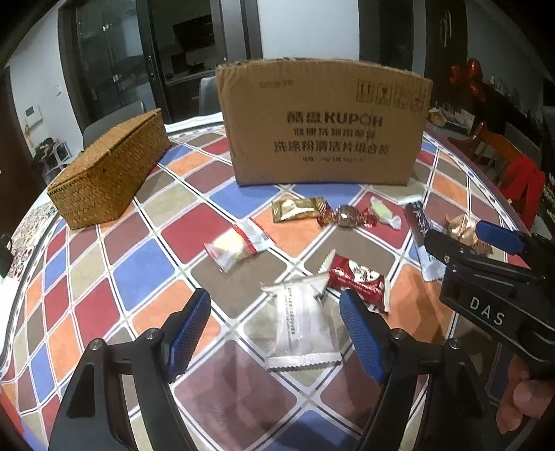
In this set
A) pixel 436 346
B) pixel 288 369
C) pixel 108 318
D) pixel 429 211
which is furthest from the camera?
pixel 429 211

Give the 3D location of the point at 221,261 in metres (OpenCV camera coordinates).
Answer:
(-0.047, 0.022, 0.182)

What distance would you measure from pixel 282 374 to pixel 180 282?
0.119 meters

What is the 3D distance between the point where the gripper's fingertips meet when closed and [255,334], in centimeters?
4.3

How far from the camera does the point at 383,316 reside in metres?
0.143

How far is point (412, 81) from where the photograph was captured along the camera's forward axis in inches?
5.52

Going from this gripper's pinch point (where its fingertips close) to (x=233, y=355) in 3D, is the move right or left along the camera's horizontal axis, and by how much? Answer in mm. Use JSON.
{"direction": "left", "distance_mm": 30}

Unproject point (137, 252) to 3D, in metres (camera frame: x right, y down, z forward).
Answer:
(-0.157, 0.018, 0.208)

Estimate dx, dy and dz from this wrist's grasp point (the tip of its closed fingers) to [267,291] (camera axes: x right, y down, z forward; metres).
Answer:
(-0.005, 0.005, 0.019)

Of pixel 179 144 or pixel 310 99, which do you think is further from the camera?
pixel 179 144

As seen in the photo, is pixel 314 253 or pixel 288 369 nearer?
pixel 288 369

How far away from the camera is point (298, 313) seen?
130 mm

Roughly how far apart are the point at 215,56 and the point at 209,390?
3.771m

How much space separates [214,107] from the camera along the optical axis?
85.3 centimetres

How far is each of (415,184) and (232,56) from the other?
1.473 metres

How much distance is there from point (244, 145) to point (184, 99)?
3.425m

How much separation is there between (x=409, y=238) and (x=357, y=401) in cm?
16.4

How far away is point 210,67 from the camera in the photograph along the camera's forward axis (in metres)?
2.480

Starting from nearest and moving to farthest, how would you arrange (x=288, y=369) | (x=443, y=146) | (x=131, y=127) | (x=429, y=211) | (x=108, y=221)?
(x=288, y=369) → (x=429, y=211) → (x=108, y=221) → (x=131, y=127) → (x=443, y=146)

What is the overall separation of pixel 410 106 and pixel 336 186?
0.137 m

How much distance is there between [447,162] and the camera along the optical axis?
30.1 centimetres

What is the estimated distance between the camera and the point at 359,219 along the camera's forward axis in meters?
0.202

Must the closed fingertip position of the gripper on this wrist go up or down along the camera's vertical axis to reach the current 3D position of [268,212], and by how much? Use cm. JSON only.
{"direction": "up", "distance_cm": 6.1}

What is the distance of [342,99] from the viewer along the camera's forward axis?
17.1 cm

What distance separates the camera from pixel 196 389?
0.383ft

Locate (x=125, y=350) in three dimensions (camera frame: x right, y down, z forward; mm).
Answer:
(-62, 47, 63)

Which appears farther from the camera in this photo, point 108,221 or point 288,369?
point 108,221
